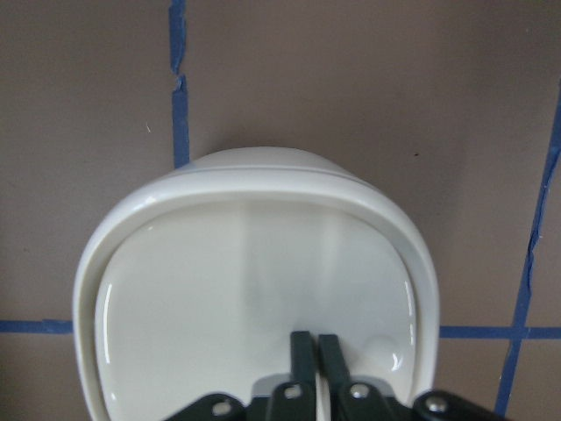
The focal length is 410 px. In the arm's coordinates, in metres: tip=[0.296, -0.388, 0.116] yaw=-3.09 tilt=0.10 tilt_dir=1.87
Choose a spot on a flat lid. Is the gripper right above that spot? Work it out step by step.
Flat lid: at (255, 264)
Going straight down, the gripper lands at: (295, 257)
Error right in the picture ~ -0.021 m
Error up in the picture ~ 0.041 m
Picture right, in the arm's axes = (cos(yaw), sin(yaw)) = (cos(-3.09), sin(-3.09)) = (-0.999, -0.052)
Picture up, in the arm's axes = (-sin(yaw), cos(yaw)) = (0.052, -0.999)
Move = error right * picture right + error up * picture up = -0.021 * (-0.999, -0.052) + 0.041 * (0.052, -0.999) = (0.023, -0.040) m
Target = tip + move = (0.296, -0.388) + (0.023, -0.040) = (0.319, -0.428) m
Distance to move = sqrt(0.023**2 + (-0.040)**2) = 0.046 m
Lined up (within 0.02 m)? 0.046 >= 0.02, so no
